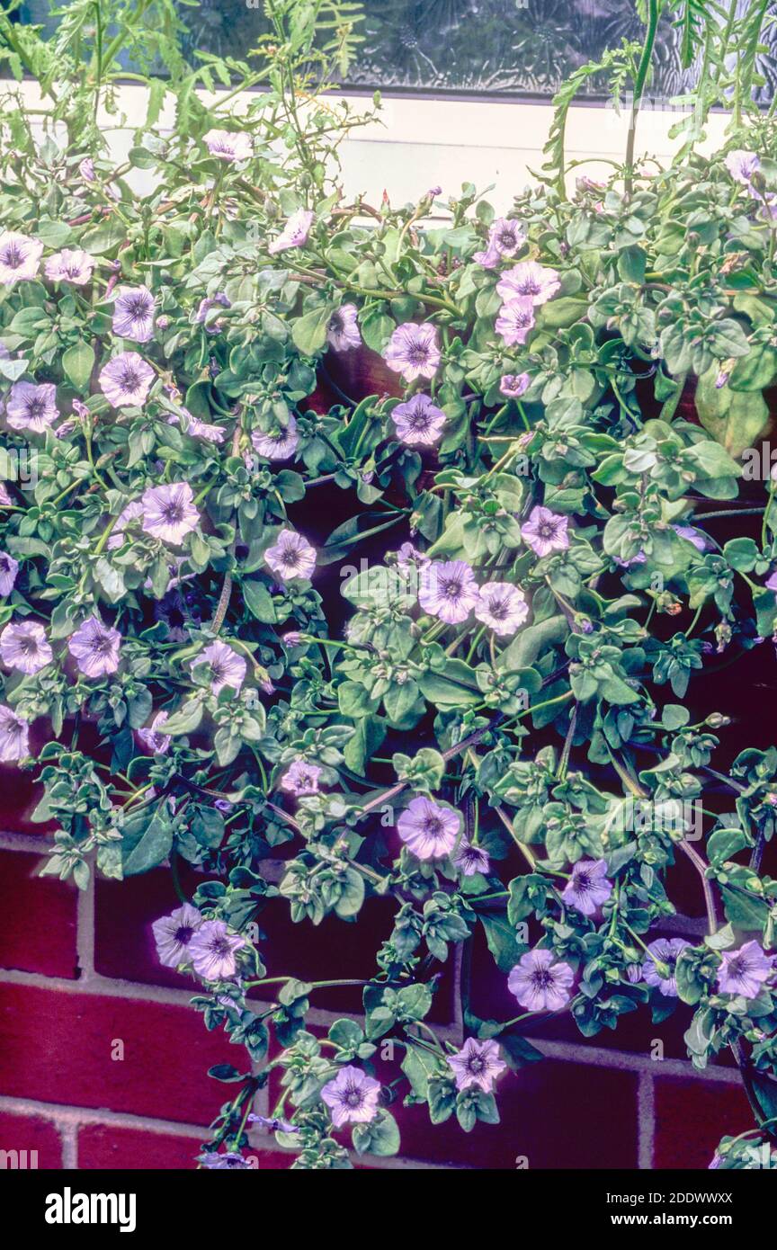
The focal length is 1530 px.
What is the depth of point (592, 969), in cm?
79.2
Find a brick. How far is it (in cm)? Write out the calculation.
Pixel: (537, 1124)
Edge pixels: (402, 1141), (635, 1109)
Apparent size = √((635 − 402)² + (1141 − 1109)²) = 235 px
True size ≈ 13.7 cm
Depth = focal length × true size / apparent size = 1530 × 13.7 / 235 = 89.2 cm
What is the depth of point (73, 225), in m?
0.824
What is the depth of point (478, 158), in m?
1.064
